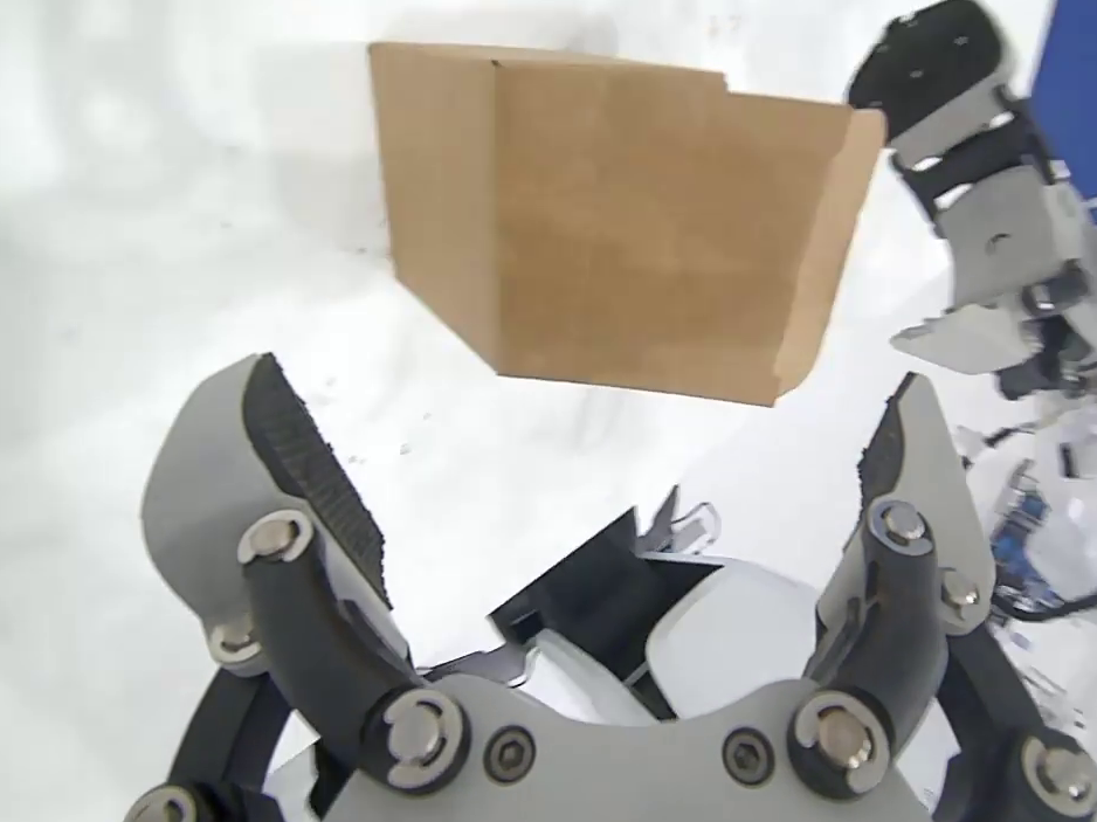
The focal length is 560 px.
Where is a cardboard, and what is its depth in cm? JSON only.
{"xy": [598, 221], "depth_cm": 13.4}
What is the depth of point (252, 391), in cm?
8.6
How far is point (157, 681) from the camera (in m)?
0.216
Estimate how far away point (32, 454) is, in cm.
15.7
